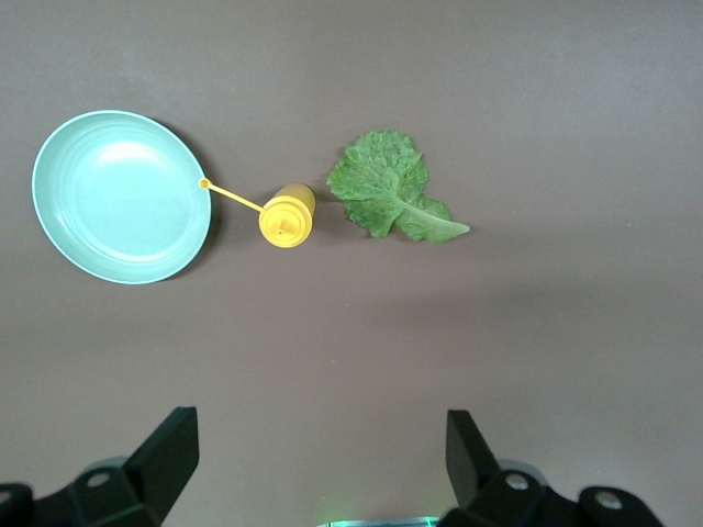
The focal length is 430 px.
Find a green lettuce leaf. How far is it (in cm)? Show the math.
Pixel: (379, 178)
Edges: (356, 141), (419, 240)
Size in pixels = √((419 − 356)² + (240 − 141)²) = 117 px
Real size ≈ 13.9 cm
Depth = focal length × real size / size in pixels = 430 × 13.9 / 117 = 51.1 cm
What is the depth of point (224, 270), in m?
0.538
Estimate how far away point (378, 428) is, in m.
0.611
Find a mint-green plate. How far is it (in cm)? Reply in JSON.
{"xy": [121, 203], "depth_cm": 50.5}
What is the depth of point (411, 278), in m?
0.552
